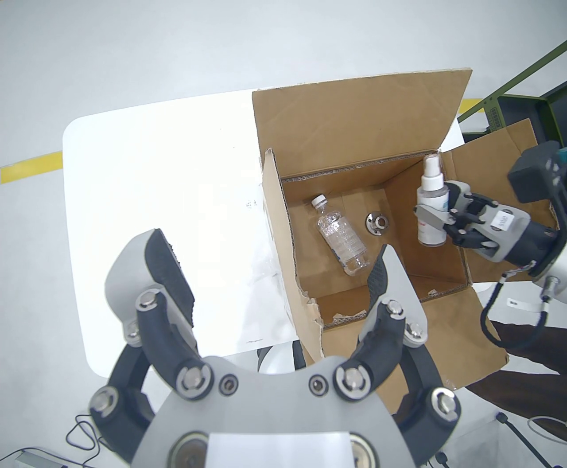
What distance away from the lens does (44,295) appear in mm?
955

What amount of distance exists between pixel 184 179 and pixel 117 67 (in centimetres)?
123.7

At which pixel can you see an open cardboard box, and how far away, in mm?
(354,132), 294 mm

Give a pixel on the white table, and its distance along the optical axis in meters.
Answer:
(176, 177), 0.474 meters

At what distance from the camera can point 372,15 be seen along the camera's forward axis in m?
1.259

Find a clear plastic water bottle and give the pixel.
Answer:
[341,236]

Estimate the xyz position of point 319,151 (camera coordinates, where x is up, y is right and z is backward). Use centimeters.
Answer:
(12.2, 6.3, -30.6)

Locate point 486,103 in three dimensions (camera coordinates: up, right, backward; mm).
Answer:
(538, 856, -779)

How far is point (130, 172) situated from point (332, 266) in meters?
0.503

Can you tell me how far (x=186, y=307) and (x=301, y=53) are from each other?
5.139 feet

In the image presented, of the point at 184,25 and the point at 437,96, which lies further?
the point at 184,25

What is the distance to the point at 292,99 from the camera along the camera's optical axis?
0.246m

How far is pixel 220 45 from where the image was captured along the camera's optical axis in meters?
1.160

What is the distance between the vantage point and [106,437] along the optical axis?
0.184 feet

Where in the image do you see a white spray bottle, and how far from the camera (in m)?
[431,200], 0.304 m

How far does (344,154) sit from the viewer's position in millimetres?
319

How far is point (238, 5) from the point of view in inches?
47.09

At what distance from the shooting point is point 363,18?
1.252 metres

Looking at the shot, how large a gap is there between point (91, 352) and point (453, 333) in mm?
676

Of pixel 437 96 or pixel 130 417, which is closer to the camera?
pixel 130 417

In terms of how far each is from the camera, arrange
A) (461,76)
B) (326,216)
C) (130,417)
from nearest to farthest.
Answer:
(130,417) → (461,76) → (326,216)
